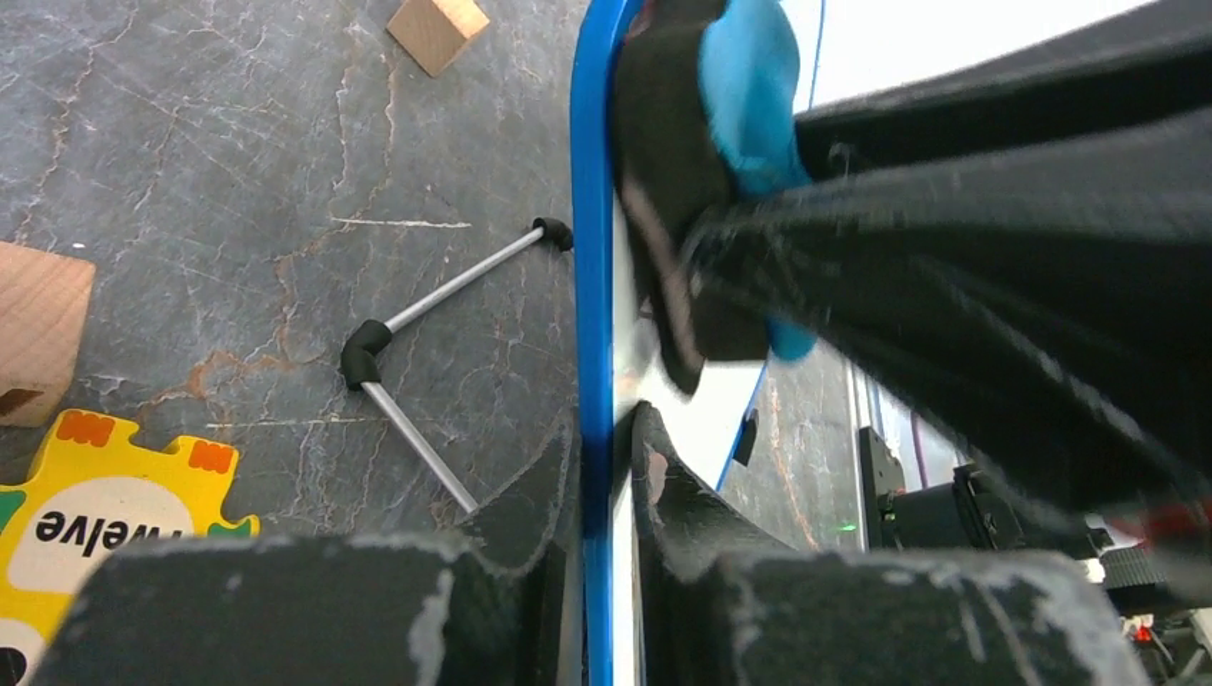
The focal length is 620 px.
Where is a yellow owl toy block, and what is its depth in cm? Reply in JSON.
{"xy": [112, 492], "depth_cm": 13.2}
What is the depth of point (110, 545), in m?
0.128
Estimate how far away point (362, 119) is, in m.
0.255
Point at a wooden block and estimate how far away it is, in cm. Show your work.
Position in the image: (43, 279)
Endpoints: (47, 253), (47, 419)
Size in the image = 419 - 253 = 166 px
True size ≈ 3.6 cm
Depth = focal length · true size / size in the image = 620 · 3.6 / 166 = 13.4 cm
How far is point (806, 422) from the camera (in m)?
0.482
